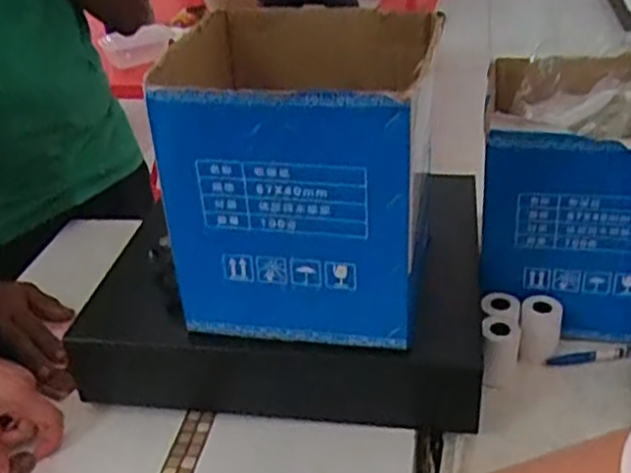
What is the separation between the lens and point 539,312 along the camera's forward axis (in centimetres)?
69.2

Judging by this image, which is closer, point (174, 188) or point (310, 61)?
point (174, 188)

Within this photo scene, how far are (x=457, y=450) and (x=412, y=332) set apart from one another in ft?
0.375

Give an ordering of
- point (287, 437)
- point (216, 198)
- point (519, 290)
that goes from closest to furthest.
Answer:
point (216, 198) → point (287, 437) → point (519, 290)

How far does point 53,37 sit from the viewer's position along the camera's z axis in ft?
2.954

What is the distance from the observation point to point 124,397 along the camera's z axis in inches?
26.40

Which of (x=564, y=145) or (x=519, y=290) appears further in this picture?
(x=519, y=290)

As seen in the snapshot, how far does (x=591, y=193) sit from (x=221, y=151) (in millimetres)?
326

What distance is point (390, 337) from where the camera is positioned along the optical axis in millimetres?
596

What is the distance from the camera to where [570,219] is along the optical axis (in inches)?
25.94

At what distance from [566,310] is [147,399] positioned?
0.411 metres

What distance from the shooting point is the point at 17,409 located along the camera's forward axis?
63.1 cm

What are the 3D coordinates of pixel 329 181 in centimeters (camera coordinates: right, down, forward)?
(1.0, -4.0, 52.8)

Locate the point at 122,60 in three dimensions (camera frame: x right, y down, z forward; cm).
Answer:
(-53.6, -49.1, 202.9)

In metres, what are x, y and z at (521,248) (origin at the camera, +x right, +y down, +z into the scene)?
(0.196, 0.011, 0.690)

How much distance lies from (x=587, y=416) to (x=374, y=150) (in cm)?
33.5

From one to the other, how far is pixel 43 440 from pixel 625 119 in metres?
0.598

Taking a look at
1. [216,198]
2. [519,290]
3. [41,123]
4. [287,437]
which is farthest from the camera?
[41,123]

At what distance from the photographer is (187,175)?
1.816 feet

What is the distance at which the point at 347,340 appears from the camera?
0.608 meters

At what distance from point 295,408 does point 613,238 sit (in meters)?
0.326

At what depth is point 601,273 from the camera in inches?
26.93

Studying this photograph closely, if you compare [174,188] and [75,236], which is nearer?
[174,188]
